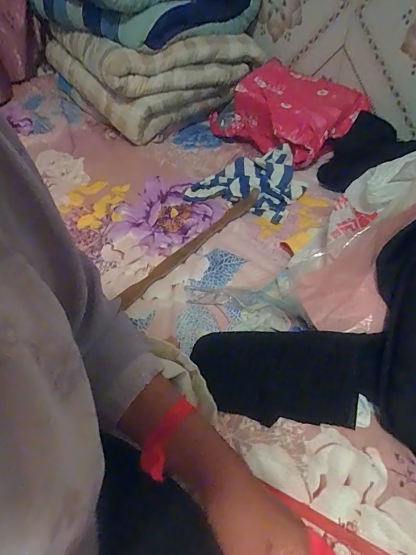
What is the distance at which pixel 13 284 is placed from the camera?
0.571ft

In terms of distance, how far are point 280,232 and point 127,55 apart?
0.641m

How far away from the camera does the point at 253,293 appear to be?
638 millimetres

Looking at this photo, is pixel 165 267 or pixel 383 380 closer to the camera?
pixel 383 380

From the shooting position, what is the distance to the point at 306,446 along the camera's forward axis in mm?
458

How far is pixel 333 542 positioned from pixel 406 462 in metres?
0.126

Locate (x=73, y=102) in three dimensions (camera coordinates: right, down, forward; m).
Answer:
(-0.473, -0.617, 1.314)

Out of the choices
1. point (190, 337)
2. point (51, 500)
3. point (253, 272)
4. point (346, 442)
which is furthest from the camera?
point (253, 272)

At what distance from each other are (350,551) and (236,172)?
75.1 cm

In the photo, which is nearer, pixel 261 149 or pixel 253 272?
pixel 253 272

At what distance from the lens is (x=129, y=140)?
1088 millimetres

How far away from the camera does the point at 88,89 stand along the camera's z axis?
3.807ft

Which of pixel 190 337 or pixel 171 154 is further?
pixel 171 154

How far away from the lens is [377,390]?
0.474 m

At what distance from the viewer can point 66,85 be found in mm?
1302

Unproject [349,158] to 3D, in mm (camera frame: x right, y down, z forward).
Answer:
(333, -280, 877)

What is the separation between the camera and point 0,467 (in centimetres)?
15.7

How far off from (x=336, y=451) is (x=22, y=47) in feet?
5.124

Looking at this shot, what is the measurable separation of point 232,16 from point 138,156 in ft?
1.699

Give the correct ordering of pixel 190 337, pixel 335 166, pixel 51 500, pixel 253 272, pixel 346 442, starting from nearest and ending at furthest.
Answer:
pixel 51 500
pixel 346 442
pixel 190 337
pixel 253 272
pixel 335 166

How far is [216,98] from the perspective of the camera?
3.594 feet

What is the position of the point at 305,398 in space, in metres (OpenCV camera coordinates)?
(0.129, 0.160, 0.494)

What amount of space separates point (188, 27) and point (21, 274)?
45.71 inches
